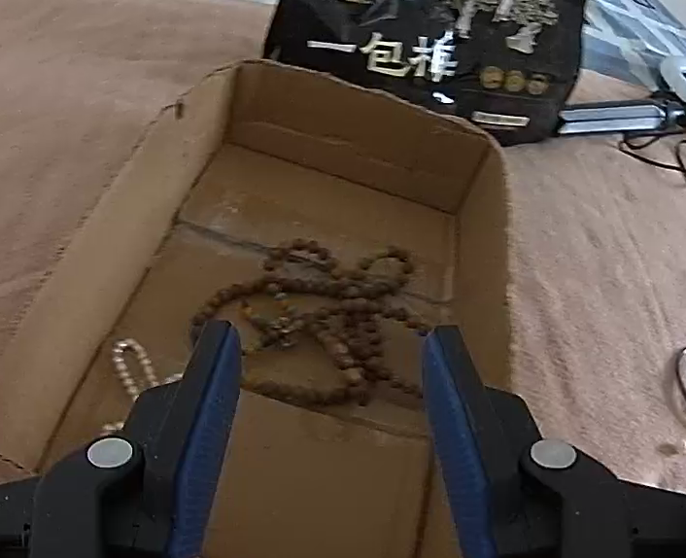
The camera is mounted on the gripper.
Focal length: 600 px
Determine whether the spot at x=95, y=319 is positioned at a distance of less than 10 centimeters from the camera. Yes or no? no
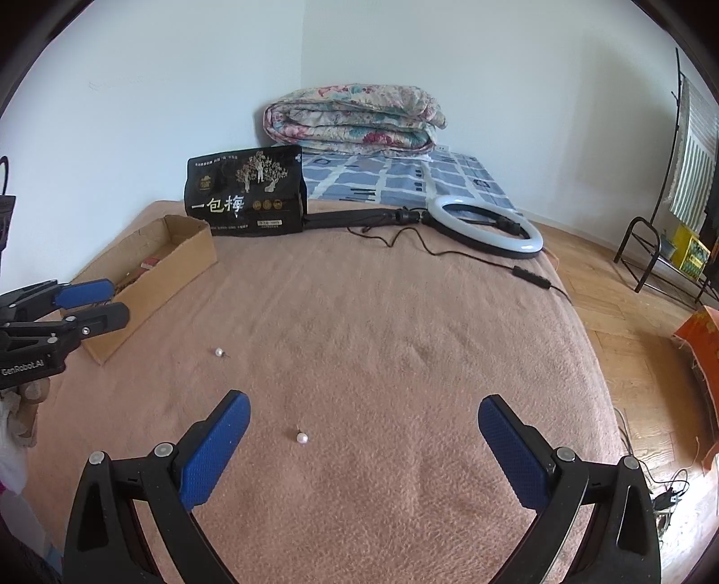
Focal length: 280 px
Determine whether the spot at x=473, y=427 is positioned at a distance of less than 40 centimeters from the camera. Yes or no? yes
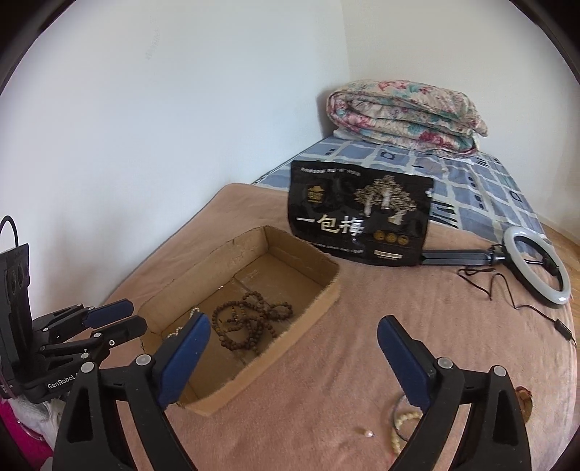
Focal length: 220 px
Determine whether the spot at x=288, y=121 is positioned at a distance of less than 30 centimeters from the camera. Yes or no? no
